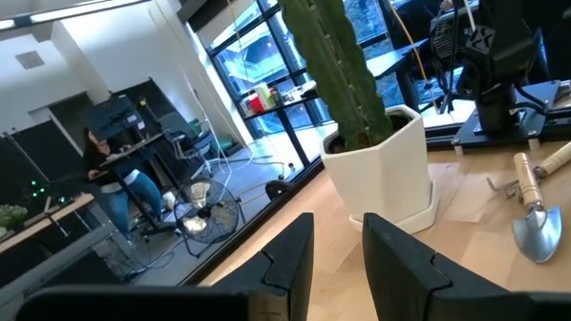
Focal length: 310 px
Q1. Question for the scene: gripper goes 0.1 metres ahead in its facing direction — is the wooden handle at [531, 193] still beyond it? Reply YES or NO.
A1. YES.

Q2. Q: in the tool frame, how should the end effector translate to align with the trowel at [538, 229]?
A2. 0.224 metres to the right; 0.107 metres down.

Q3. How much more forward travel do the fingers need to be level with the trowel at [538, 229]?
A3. 0.178 metres.

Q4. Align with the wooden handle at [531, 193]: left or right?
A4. Right.

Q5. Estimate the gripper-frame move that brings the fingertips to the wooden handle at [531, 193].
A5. 0.242 metres to the right; 0.086 metres down; 0.223 metres forward.

